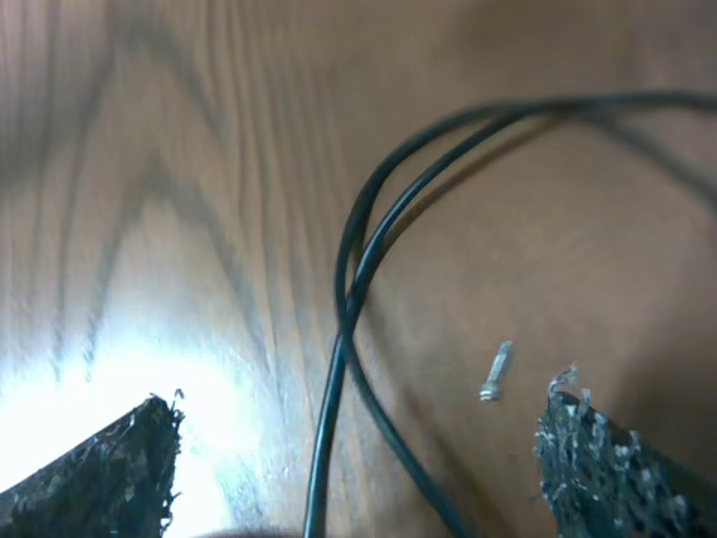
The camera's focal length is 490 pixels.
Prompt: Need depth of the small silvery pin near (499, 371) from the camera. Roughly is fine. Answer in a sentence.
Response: As far as I can tell, the small silvery pin near (499, 371) is 7 in from the camera.

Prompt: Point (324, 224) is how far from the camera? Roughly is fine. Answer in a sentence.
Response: Looking through the camera, point (324, 224) is about 8 in away.

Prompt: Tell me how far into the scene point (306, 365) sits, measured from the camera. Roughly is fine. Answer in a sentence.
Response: As far as I can tell, point (306, 365) is 7 in from the camera.

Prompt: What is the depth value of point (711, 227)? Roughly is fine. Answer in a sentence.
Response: The distance from the camera to point (711, 227) is 8 in.

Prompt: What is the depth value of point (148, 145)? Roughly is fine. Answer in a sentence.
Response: The z-distance from the camera to point (148, 145) is 9 in.

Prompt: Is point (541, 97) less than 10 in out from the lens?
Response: yes

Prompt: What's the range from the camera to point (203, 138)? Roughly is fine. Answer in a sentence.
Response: The depth of point (203, 138) is 9 in.

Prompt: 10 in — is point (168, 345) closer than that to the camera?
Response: yes

